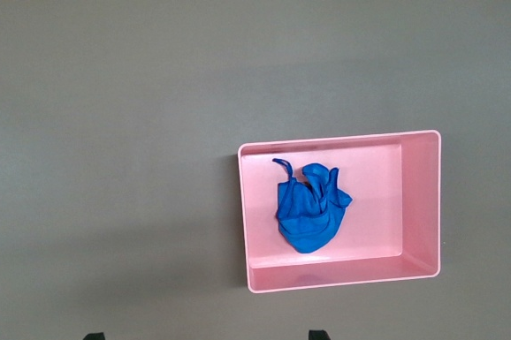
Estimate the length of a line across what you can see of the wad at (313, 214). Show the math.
Real size ≈ 16.0 cm
Edge pixels: (311, 164), (316, 249)
Size in the image = sqrt((316 - 311)^2 + (249 - 164)^2) = 85 px
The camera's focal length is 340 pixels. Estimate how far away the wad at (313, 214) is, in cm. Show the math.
Distance = focal length * real size / size in the image = 340 * 16.0 / 85 = 64.0 cm
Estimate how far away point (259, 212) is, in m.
0.642
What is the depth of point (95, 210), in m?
0.632
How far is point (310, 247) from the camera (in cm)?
64.0
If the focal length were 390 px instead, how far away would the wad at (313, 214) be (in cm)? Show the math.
Distance = focal length * real size / size in the image = 390 * 16.0 / 85 = 73.4 cm
